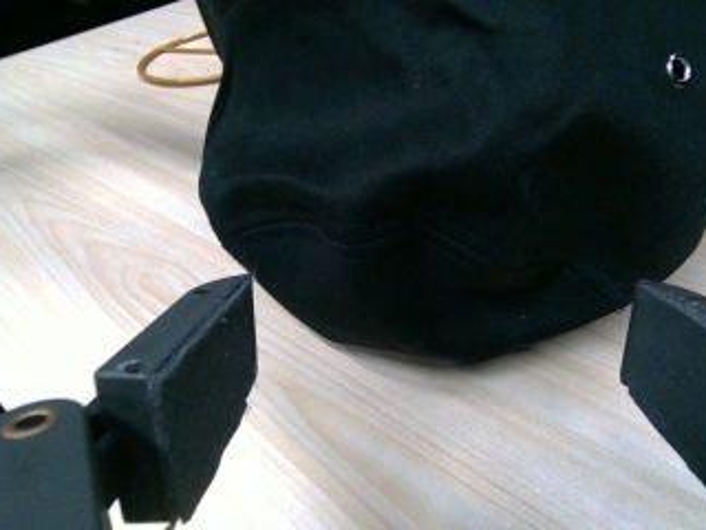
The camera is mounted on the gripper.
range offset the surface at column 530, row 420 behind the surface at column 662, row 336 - 6.8 cm
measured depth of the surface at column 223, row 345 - 7.9 cm
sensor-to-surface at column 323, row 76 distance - 13.0 cm
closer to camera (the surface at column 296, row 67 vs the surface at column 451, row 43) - the surface at column 451, row 43
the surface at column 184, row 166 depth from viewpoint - 31.1 cm
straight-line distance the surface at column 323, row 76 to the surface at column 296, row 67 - 1.0 cm
